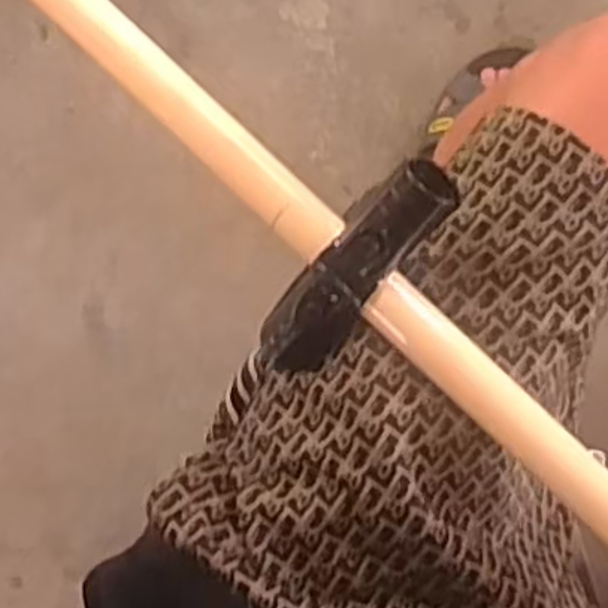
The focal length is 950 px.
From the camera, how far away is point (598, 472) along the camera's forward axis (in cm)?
45.1

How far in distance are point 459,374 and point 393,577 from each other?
4.29 inches

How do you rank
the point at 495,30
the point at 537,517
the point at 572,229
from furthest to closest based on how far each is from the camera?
the point at 495,30 → the point at 537,517 → the point at 572,229

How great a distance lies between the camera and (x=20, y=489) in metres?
1.030

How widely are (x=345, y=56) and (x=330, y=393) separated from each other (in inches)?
22.58

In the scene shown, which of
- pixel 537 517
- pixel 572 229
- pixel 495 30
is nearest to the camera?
pixel 572 229

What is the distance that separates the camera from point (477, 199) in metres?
0.479

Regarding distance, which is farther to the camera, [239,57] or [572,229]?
[239,57]

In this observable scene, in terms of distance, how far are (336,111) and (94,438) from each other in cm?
42.8

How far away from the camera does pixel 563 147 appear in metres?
0.463

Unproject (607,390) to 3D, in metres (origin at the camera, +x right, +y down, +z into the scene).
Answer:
(0.311, 0.089, 0.959)

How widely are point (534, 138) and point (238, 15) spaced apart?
0.576 meters

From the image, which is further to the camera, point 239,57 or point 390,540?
point 239,57

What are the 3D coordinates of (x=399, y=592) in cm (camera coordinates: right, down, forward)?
(4.9, 14.6, 48.5)

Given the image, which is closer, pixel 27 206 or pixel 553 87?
pixel 553 87

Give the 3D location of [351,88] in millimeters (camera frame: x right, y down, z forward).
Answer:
(50, -222, 969)

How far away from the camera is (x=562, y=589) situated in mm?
530

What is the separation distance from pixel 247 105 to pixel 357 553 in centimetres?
60.2

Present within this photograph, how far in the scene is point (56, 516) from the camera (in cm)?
103.6

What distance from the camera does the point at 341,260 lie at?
1.485ft

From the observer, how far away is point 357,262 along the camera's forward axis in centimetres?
45.0

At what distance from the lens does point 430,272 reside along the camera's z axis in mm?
474

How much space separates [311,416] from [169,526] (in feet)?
0.297
